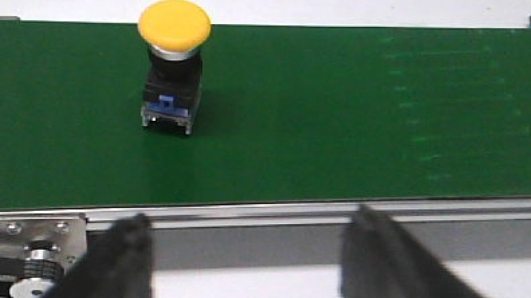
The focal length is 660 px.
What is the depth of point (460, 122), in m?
0.42
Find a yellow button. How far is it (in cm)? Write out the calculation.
Location: (173, 24)
Edge pixels: (138, 25), (211, 25)
Size in pixels = 211 − 138 = 73 px
True size ≈ 3.7 cm
Depth = focal length × true size / size in pixels = 660 × 3.7 / 73 = 33.5 cm
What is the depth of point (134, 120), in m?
0.40
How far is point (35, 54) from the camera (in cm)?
42.3
